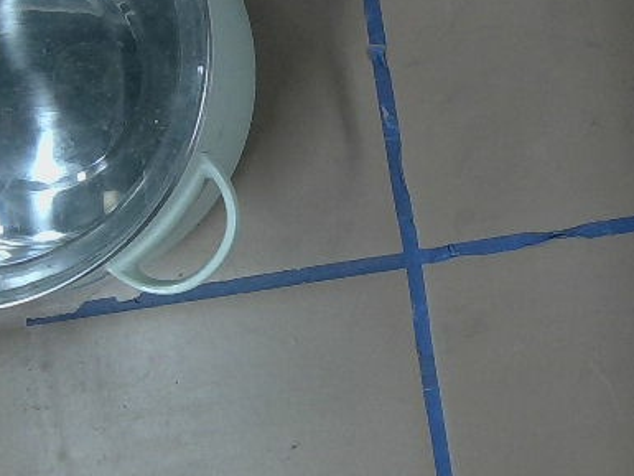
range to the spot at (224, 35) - 36.7cm.
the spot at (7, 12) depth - 40.3cm.
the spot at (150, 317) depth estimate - 48.9cm.
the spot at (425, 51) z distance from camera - 45.9cm.
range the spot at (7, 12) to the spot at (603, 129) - 34.4cm.
